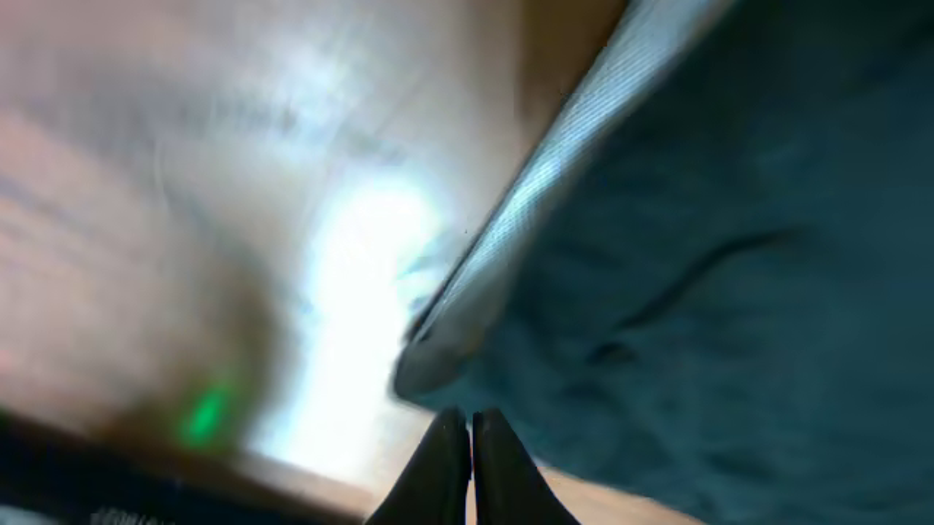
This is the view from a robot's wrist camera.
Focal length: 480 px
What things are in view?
Dark bluish-green cloth with a grey edge, a shiny brownish surface, a green glow, a dark object at the lower left, and black gripper tips.
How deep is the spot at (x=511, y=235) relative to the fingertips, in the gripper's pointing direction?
0.065 m.
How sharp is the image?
Blurry, with bright glare
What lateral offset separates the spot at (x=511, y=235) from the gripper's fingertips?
0.013 m to the right.
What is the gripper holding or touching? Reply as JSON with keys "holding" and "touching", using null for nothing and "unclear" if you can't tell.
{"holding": null, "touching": "unclear"}
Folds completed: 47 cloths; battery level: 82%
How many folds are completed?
47 cloths
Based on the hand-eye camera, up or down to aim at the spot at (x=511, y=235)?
Up.
